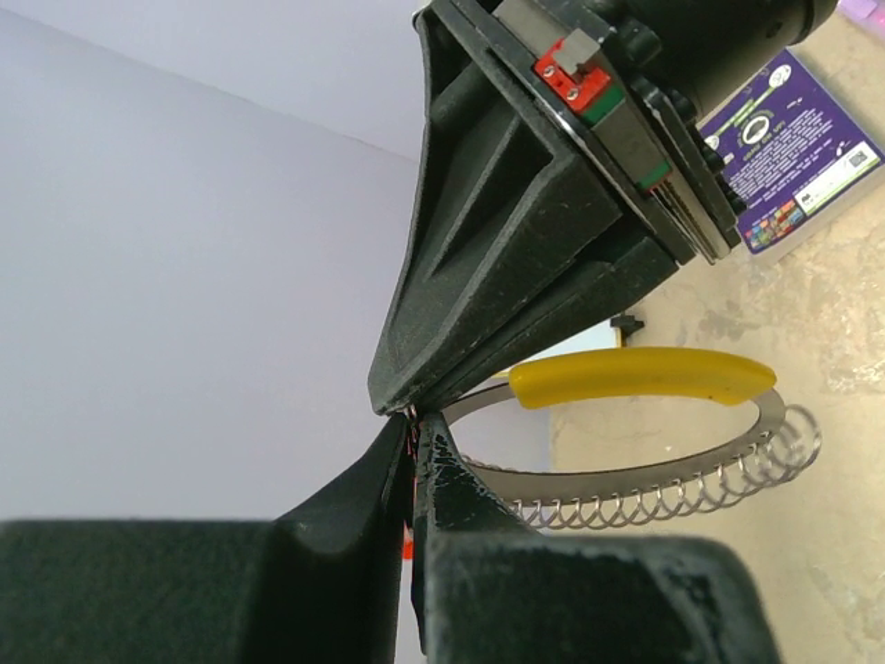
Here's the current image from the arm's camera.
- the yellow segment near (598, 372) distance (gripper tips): 5.0cm.
